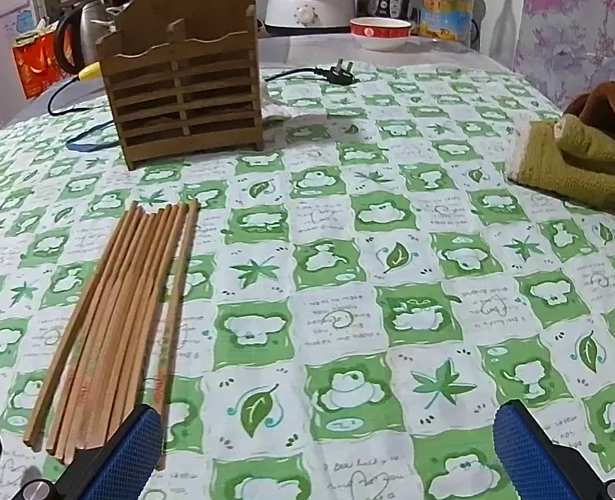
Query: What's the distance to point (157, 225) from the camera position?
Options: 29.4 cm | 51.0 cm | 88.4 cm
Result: 29.4 cm
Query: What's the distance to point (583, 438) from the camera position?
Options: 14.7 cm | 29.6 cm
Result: 14.7 cm
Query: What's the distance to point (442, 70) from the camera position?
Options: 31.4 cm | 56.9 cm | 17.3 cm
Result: 56.9 cm
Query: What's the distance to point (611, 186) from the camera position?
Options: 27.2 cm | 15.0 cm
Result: 27.2 cm
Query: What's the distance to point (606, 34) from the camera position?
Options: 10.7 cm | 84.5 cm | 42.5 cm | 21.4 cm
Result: 42.5 cm
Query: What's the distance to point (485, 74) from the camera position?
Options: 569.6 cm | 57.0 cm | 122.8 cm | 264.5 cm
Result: 57.0 cm
